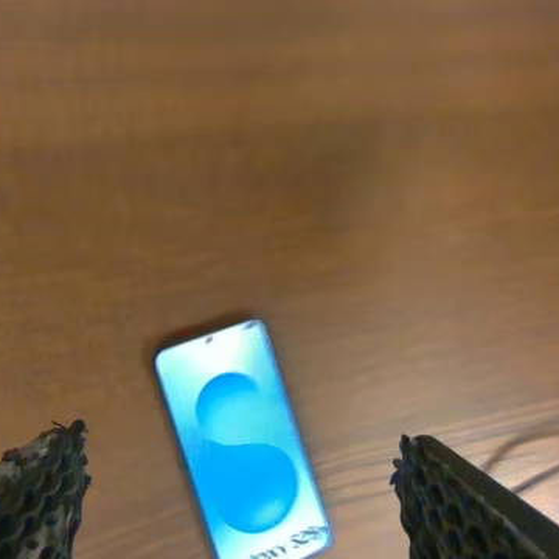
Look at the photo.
| the phone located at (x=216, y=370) offset from the gripper tips along pointing direction (cm) | 19 |
| end effector lateral offset to the phone (cm) | 2 left |
